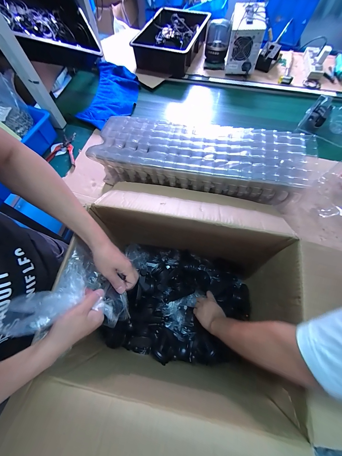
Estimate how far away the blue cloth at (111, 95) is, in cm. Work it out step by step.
Edges: (124, 66), (97, 128)
Real size ~ 29.0 cm
Size in the image = sqrt((124 - 97)**2 + (128 - 66)**2) = 68 px
Focal length ~ 180 px
Distance = focal length * real size / size in the image = 180 * 29.0 / 68 = 76.8 cm
